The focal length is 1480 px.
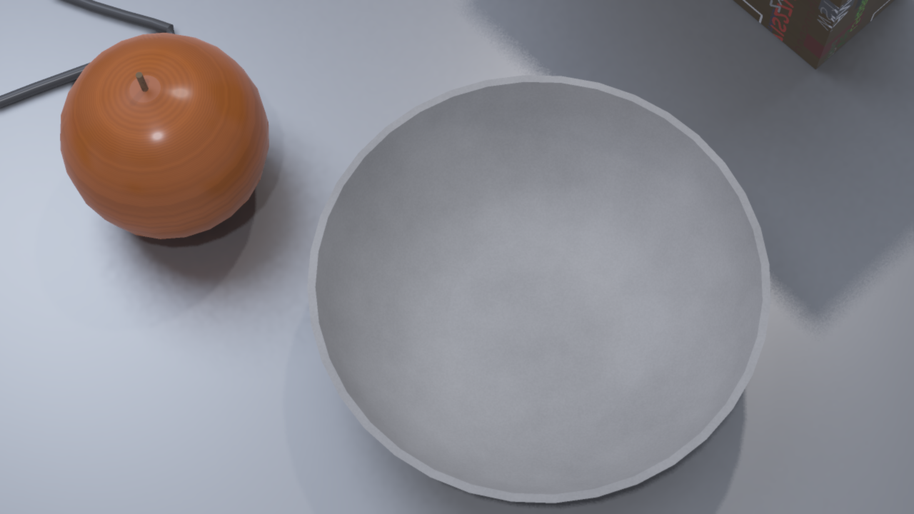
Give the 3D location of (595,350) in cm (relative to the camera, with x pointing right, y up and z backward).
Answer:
(5.4, -3.6, -57.8)

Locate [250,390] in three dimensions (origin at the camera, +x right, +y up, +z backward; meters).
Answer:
(-0.080, -0.052, -0.579)

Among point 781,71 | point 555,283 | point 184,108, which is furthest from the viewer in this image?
point 781,71

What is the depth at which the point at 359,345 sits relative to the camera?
1.835 ft

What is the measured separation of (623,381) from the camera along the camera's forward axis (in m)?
0.571

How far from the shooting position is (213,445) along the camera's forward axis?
1.872ft

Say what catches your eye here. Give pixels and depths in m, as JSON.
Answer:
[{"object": "bowl", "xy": [539, 288], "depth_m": 0.588}]

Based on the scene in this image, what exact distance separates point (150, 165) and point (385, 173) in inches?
3.56

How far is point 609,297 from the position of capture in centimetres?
58.6

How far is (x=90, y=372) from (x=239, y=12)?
0.172 m

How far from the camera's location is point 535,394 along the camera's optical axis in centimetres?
57.1

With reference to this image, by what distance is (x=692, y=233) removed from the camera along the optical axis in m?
0.577

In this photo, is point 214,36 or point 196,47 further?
point 214,36

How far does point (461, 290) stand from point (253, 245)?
8.8 centimetres

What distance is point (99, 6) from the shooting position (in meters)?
0.645

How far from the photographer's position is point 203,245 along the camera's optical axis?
1.982 ft

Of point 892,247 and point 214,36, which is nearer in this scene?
point 892,247

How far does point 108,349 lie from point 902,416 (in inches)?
12.20
